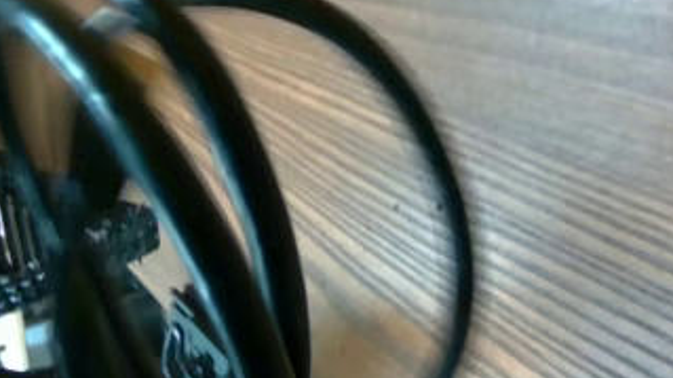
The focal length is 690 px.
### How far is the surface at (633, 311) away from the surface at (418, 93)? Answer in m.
About 0.13 m.

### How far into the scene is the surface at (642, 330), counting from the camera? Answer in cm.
About 26 cm.

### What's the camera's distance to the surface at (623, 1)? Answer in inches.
9 in from the camera.

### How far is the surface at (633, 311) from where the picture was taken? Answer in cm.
26 cm, roughly.

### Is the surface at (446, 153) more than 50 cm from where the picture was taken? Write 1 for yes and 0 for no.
0

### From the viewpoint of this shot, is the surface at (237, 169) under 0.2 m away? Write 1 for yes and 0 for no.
1

